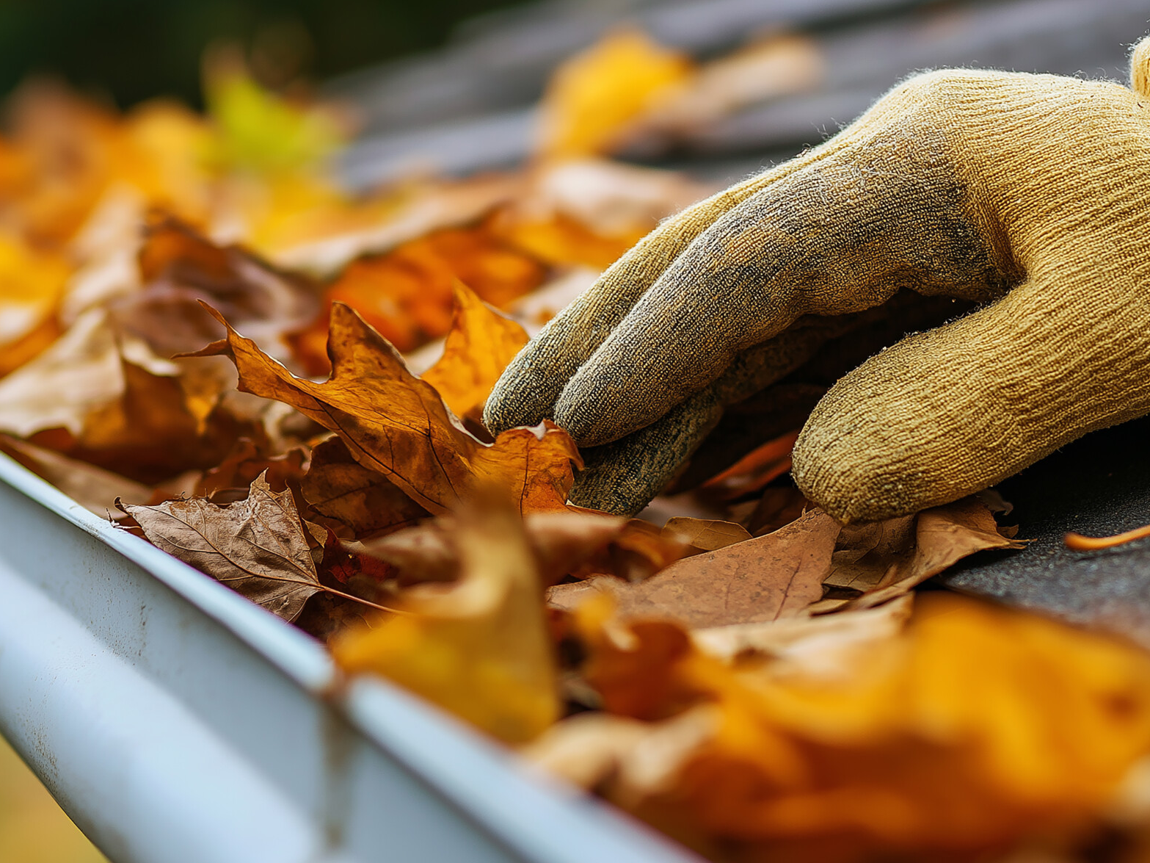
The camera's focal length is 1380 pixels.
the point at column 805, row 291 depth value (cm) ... 28
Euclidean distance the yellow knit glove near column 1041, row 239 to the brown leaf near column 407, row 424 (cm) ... 13
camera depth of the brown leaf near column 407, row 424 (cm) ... 27
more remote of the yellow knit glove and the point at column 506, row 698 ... yellow knit glove
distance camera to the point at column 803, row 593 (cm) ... 25
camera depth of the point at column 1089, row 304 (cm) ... 27
